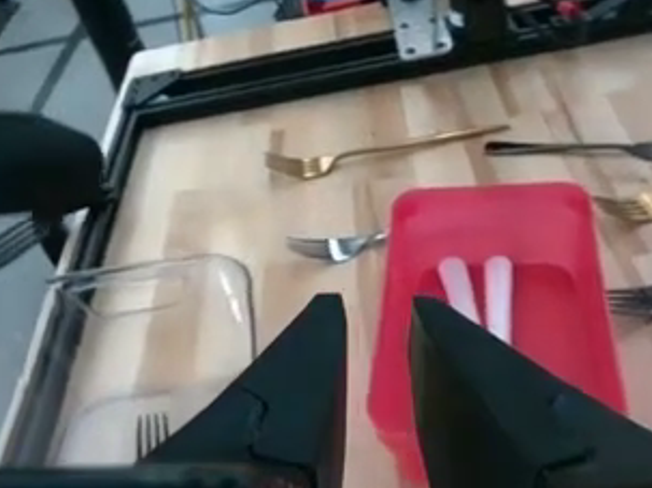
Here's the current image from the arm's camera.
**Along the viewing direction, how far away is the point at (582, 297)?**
45.1cm

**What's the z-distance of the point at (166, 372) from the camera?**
49.0cm

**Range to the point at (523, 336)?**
45.4cm

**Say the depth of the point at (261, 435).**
6.4cm

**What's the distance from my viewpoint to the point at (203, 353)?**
49.7cm

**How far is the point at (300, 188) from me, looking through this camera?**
60.8cm

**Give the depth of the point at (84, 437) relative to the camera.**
46.5cm

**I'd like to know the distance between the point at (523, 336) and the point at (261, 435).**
41.4cm

